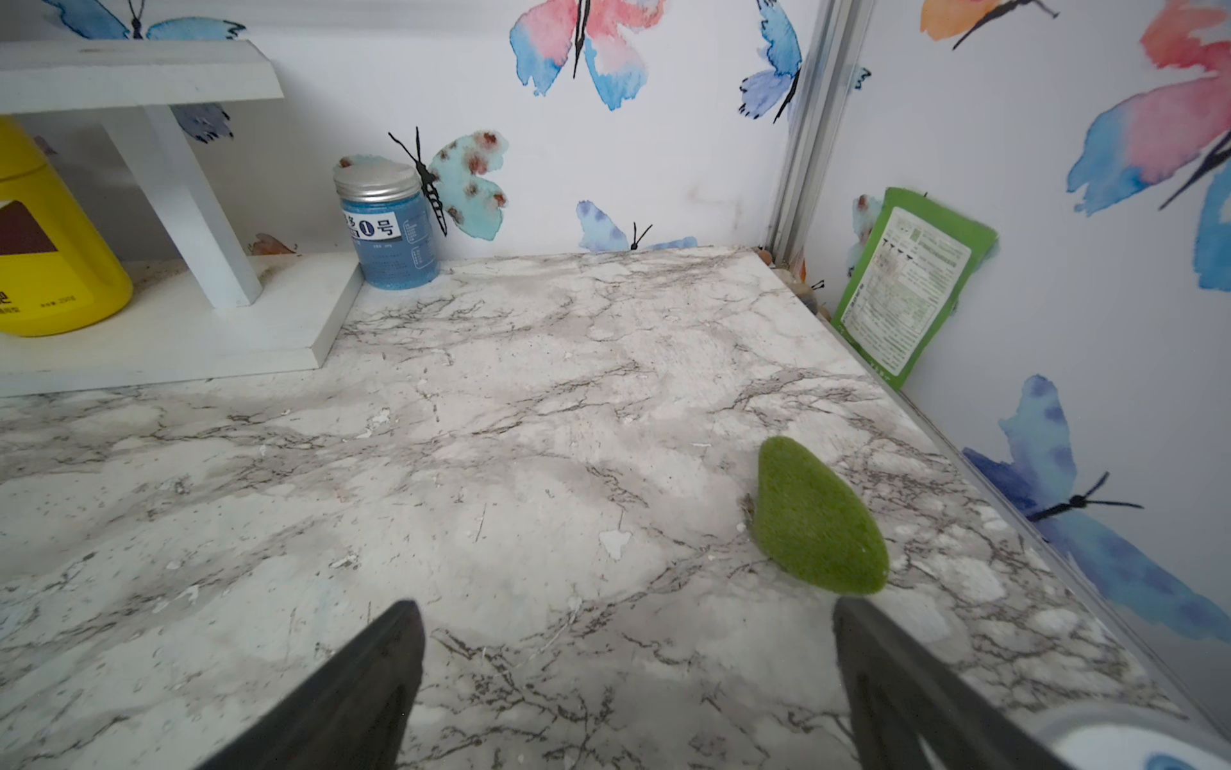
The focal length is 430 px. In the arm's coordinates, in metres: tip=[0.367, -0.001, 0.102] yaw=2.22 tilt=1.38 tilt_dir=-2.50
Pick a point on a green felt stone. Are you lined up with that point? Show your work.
Green felt stone: at (814, 527)
Going straight down, the gripper lands at: (609, 762)
Gap right in the image ≈ 0.091 m
Gap up in the image ≈ 0.073 m
Image right, in the arm's axes = (cos(yaw), sin(yaw)) = (cos(2.22), sin(2.22)) = (-0.605, 0.797)
Image up, in the arm's axes = (-sin(yaw), cos(yaw)) = (-0.797, -0.605)
Move = gap right × image right + gap up × image up = 0.091 × (-0.605, 0.797) + 0.073 × (-0.797, -0.605) = (-0.113, 0.028) m
Goal = tip + move = (0.367, -0.001) + (-0.113, 0.028) = (0.254, 0.027) m
Distance to move = √((-0.113)² + 0.028²) = 0.116 m
Lined up (within 0.02 m)? 0.116 ≥ 0.02, so no
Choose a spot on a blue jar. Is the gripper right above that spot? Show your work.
Blue jar: at (378, 185)
Going straight down, the gripper lands at: (609, 762)
Gap right in the image ≈ -0.190 m
Gap up in the image ≈ 0.307 m
Image right, in the arm's axes = (cos(yaw), sin(yaw)) = (cos(2.22), sin(2.22)) = (-0.605, 0.797)
Image up, in the arm's axes = (-sin(yaw), cos(yaw)) = (-0.797, -0.605)
Move = gap right × image right + gap up × image up = -0.190 × (-0.605, 0.797) + 0.307 × (-0.797, -0.605) = (-0.130, -0.337) m
Goal = tip + move = (0.367, -0.001) + (-0.130, -0.337) = (0.237, -0.338) m
Distance to move = √((-0.130)² + (-0.337)²) = 0.361 m
Lined up (within 0.02 m)? 0.361 ≥ 0.02, so no
